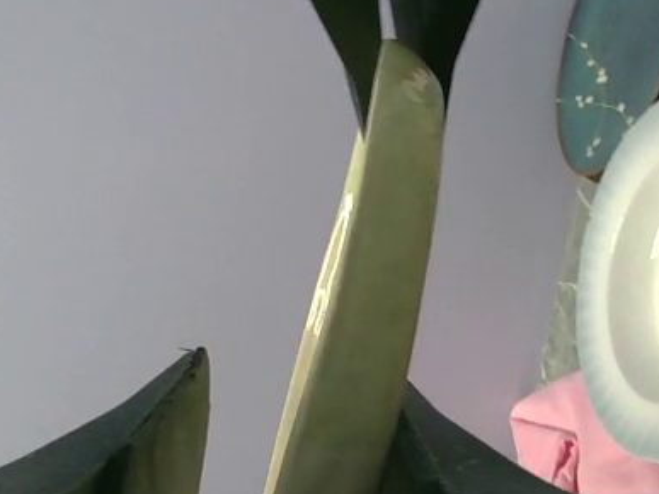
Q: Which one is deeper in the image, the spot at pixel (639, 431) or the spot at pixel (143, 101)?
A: the spot at pixel (143, 101)
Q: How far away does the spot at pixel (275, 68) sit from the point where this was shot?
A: about 64.6 centimeters
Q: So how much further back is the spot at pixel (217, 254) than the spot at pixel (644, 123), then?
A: about 25.8 centimeters
